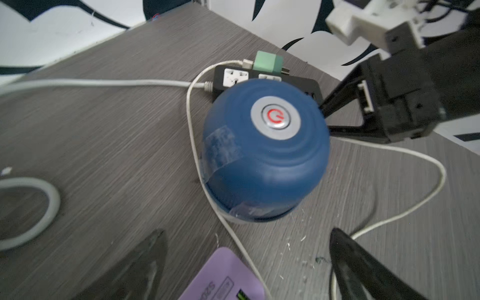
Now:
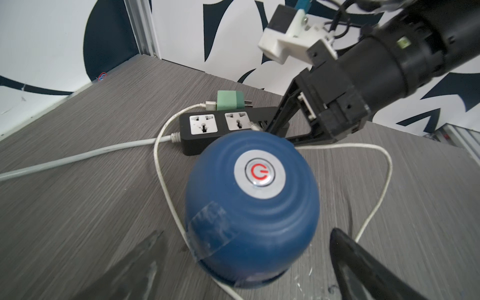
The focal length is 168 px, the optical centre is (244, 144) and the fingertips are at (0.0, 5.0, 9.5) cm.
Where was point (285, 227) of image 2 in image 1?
[286, 166]
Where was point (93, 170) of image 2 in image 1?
[136, 97]
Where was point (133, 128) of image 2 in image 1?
[174, 69]
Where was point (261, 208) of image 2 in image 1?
[267, 144]
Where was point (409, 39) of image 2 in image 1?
out of view
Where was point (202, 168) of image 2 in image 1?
[223, 101]
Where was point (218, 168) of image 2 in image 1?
[237, 102]
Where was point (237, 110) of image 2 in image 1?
[272, 73]
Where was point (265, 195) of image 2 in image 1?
[275, 136]
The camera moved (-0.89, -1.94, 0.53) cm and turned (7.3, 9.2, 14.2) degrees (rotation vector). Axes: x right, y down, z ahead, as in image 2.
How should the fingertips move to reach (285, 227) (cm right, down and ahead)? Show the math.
In image 1: (286, 166)
Lens distortion: small
Corrected for the turn = (286, 166) rotated by (-7.3, -9.2, -14.2) degrees = (266, 179)
Shift in y = 179 − 227 = -48 px
Pixels from centre = 179 − 144 = 35 px
Depth = (focal length × move down − pixels from centre × move ahead) / shift = (168 × (-1.94) − 35 × 0.53) / (-48) = (-325.92 − 18.55) / (-48) = -344.47 / (-48) = 7.2 cm
Right of the camera ≈ 1.7 cm
Down from the camera ≈ 3.3 cm
From the fingertips = (right, down, depth) − fingertips = (1.7, 3.3, 7.2) − (0.0, 5.0, 9.5) = (1.7, -1.7, -2.3) cm
Is that point where the fingertips would close? no
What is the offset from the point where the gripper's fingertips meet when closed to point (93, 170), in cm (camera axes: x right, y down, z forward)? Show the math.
In image 1: (136, 97)
Lens distortion: small, but non-square pixels can throw off triangulation
Estimated depth ≈ 19.9 cm
Right of the camera ≈ -18.0 cm
Down from the camera ≈ 2.9 cm
From the fingertips = (right, down, depth) − fingertips = (-18.0, 2.9, 19.9) − (0.0, 5.0, 9.5) = (-18.0, -2.1, 10.4) cm
Is that point where the fingertips would close? no
